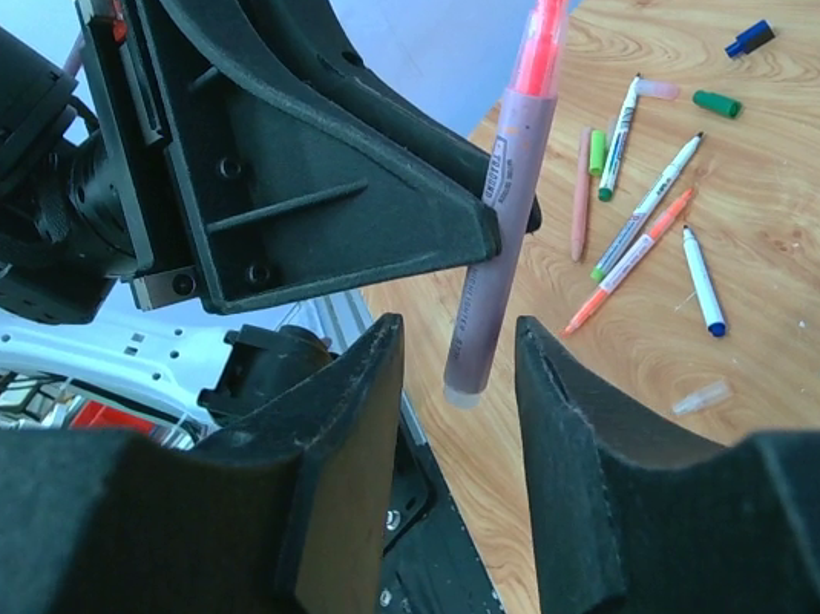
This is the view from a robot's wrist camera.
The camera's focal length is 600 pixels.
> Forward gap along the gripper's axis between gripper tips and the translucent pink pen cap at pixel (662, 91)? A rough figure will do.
34 cm along the approach axis.
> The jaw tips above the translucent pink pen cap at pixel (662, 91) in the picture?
No.
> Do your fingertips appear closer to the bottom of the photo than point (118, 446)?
No.
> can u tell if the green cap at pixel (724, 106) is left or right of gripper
Right, that's it.
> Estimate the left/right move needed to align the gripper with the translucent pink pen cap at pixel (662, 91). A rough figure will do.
For the translucent pink pen cap at pixel (662, 91): 17 cm to the right.
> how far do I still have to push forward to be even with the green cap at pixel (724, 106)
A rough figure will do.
Still 27 cm.
